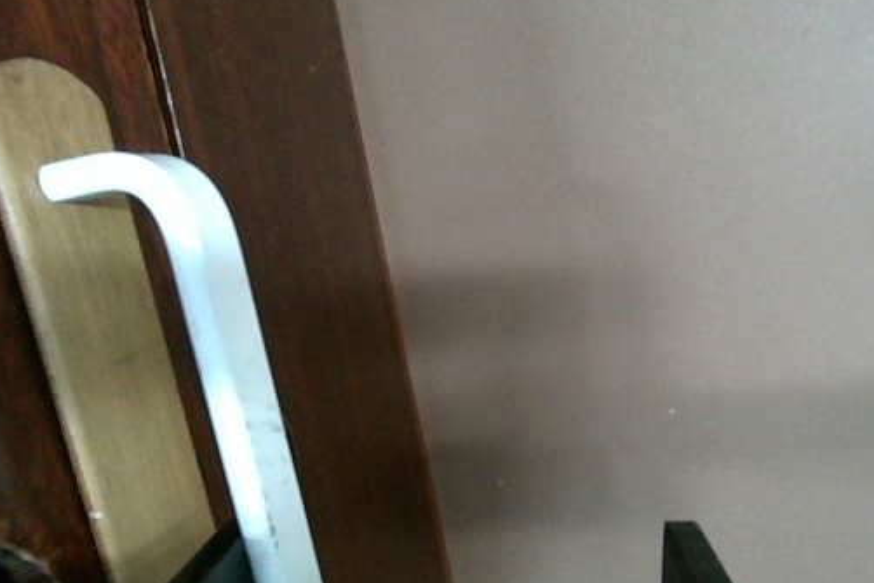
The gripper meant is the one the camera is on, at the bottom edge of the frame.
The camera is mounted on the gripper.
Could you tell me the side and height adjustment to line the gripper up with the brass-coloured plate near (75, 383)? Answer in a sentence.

The gripper is lined up with the brass-coloured plate once it moves 0.073 m left and 0.049 m up.

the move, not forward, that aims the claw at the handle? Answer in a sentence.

To line the gripper up with the handle, it should move 0.041 m left and 0.047 m up.

